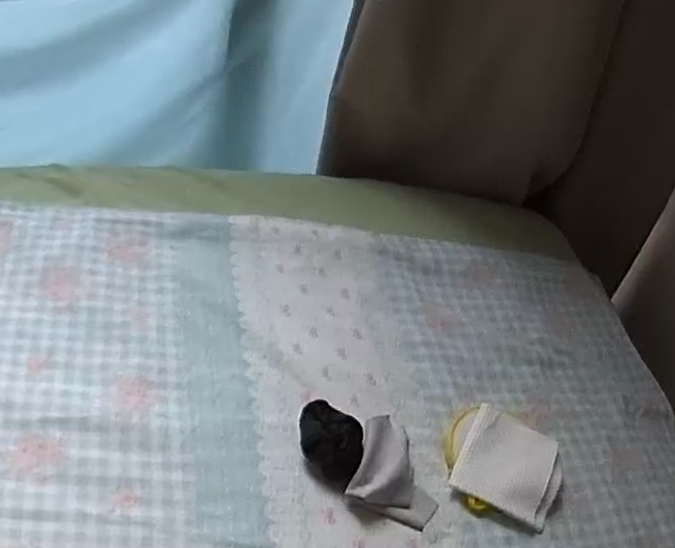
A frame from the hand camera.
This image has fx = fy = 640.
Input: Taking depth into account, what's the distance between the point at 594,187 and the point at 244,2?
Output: About 624 millimeters
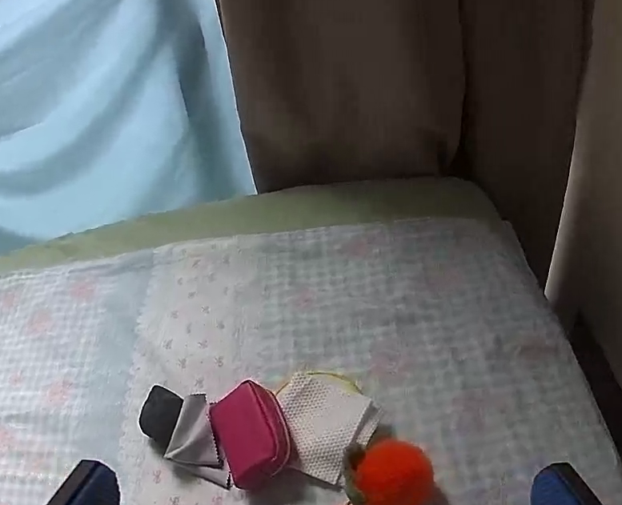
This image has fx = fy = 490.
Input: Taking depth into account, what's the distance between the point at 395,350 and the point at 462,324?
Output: About 90 millimeters
